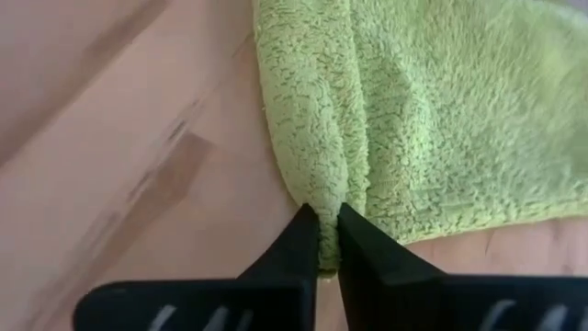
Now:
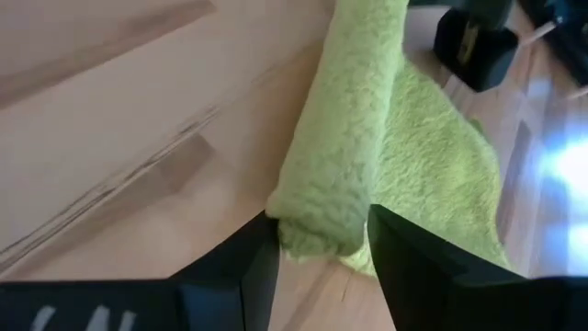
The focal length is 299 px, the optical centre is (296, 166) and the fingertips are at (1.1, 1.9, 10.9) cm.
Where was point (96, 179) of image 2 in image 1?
[99, 208]
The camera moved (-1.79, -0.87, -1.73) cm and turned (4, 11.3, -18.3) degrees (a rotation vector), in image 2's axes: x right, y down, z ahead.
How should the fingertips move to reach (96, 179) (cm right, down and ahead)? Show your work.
In image 1: (99, 208)
Lens distortion: small
With the camera's turn undone = (99, 208) rotated by (-4, -11.3, 18.3) degrees = (-8, 152)
Parallax in x = -8 - 96 = -104 px
Pixels from centre = -8 - 296 = -304 px
Depth = (focal length * move right - pixels from centre * move ahead) / parallax = (299 * (-1.79) - (-304) * (-1.73)) / (-104) = (-535.21 - 525.92) / (-104) = -1061.13 / (-104) = 10.2 cm
Right of the camera = (x - centre x) * depth / focal length = (96 - 296) * 10.2 / 299 = -6.8 cm
Down from the camera = (y - centre y) * depth / focal length = (179 - 166) * 10.2 / 299 = 0.4 cm
Offset = (right, down, depth) - fingertips = (-6.8, 0.4, 10.2) - (1.1, 1.9, 10.9) = (-7.9, -1.5, -0.7) cm
If I closed now, would that point be between the fingertips? no
